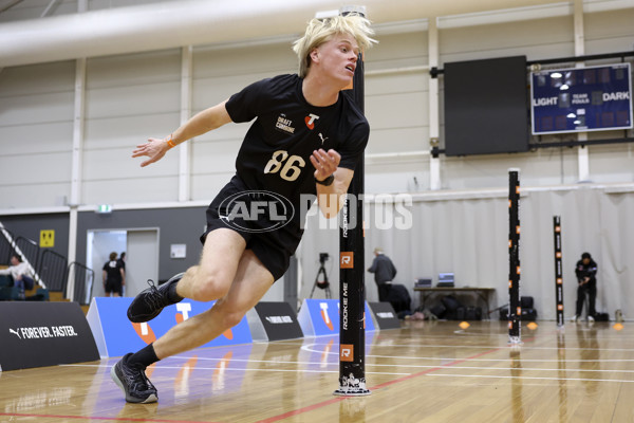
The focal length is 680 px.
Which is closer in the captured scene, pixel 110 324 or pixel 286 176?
pixel 286 176

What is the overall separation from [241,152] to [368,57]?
50.0ft

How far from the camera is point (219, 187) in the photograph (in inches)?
731

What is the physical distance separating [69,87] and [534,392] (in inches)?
764

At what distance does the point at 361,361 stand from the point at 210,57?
55.3ft

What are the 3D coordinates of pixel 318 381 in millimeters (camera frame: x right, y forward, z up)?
(10, 4379, -1089)

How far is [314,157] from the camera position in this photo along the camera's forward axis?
2.92m

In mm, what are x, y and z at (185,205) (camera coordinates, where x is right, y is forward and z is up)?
(-3618, 18750, 160)

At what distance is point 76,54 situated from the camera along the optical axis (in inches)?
715

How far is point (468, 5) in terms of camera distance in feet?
50.1

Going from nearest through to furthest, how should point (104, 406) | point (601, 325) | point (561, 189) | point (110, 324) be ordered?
point (104, 406)
point (110, 324)
point (601, 325)
point (561, 189)

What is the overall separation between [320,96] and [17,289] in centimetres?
1163

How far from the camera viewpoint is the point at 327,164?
9.50 ft

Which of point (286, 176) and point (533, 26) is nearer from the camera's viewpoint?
point (286, 176)

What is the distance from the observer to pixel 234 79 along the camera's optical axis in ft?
62.8

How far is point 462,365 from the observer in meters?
5.44

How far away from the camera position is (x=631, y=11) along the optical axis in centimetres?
1633

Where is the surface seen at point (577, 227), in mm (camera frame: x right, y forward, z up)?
(6071, 15891, -382)

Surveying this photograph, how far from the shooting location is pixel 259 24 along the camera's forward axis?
16219 mm

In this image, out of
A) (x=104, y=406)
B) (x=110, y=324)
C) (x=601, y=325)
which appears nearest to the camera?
(x=104, y=406)

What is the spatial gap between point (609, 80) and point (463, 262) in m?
5.43

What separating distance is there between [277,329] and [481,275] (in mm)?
9106

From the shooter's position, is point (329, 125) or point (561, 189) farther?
point (561, 189)
